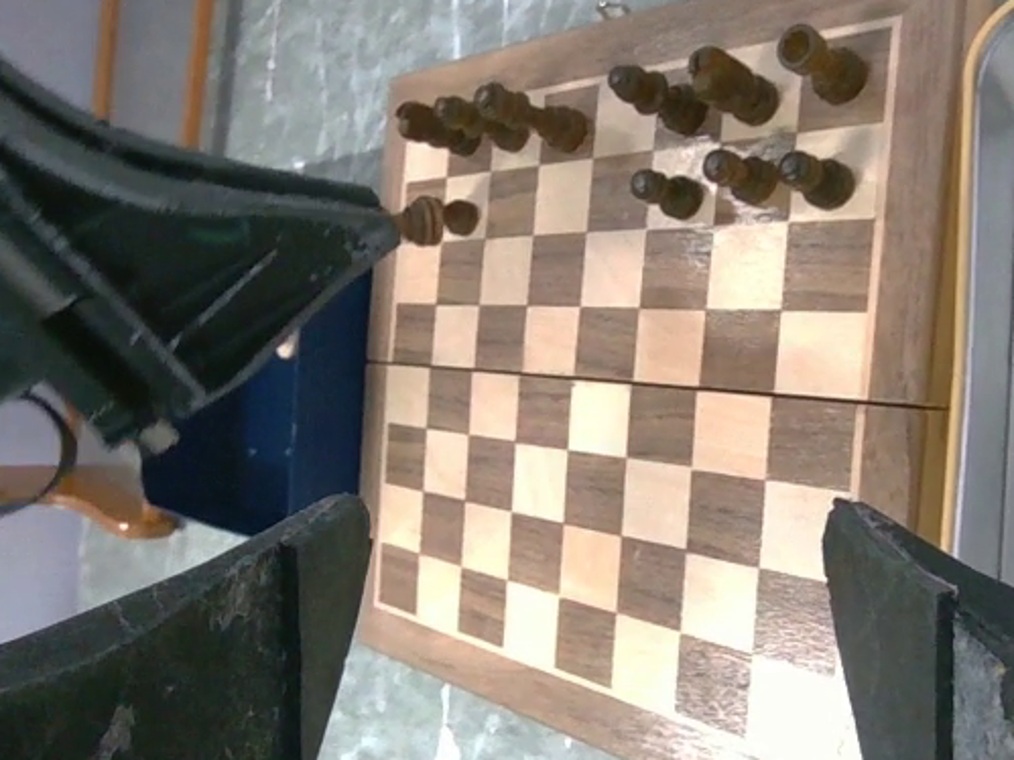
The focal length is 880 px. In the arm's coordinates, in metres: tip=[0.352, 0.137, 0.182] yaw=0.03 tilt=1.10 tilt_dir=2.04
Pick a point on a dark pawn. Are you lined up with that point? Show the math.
Dark pawn: pixel (819, 177)
Where the gripper would land if lowered vertically: (931, 498)
Error right in the picture: about -0.024 m
Error up in the picture: about 0.098 m
Picture right, in the arm's axes = (cos(yaw), sin(yaw)) = (cos(0.03), sin(0.03)) = (1.000, 0.030)
Picture up, in the arm's axes = (-sin(yaw), cos(yaw)) = (-0.030, 1.000)
Move = error right * picture right + error up * picture up = -0.024 * (1.000, 0.030) + 0.098 * (-0.030, 1.000) = (-0.027, 0.097) m
New position = tip + move = (0.352, 0.137) + (-0.027, 0.097) = (0.325, 0.234) m
Distance to move = sqrt((-0.027)^2 + 0.097^2) = 0.101 m
Lined up (within 0.02 m)? 0.101 >= 0.02, so no
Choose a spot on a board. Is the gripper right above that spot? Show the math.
Board: pixel (653, 383)
Where the gripper would land if lowered vertically: (931, 498)
Error right in the picture: about -0.103 m
Error up in the picture: about 0.040 m
Picture right, in the arm's axes = (cos(yaw), sin(yaw)) = (cos(0.03), sin(0.03)) = (1.000, 0.030)
Picture up, in the arm's axes = (-sin(yaw), cos(yaw)) = (-0.030, 1.000)
Move = error right * picture right + error up * picture up = -0.103 * (1.000, 0.030) + 0.040 * (-0.030, 1.000) = (-0.104, 0.037) m
New position = tip + move = (0.352, 0.137) + (-0.104, 0.037) = (0.248, 0.174) m
Distance to move = sqrt((-0.104)^2 + 0.037^2) = 0.110 m
Lined up (within 0.02 m)? 0.110 >= 0.02, so no
